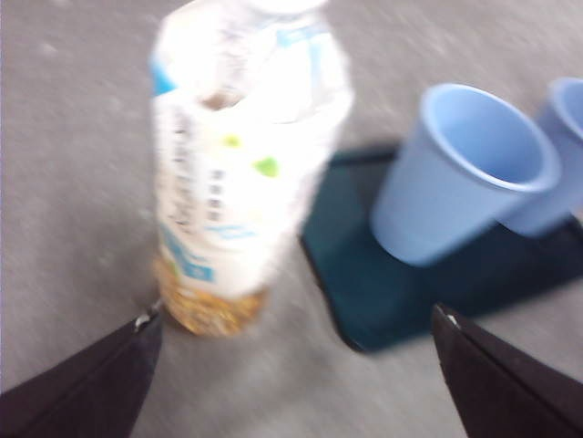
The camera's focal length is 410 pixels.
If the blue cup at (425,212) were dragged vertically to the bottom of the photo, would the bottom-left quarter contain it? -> no
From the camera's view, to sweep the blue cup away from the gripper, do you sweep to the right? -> yes
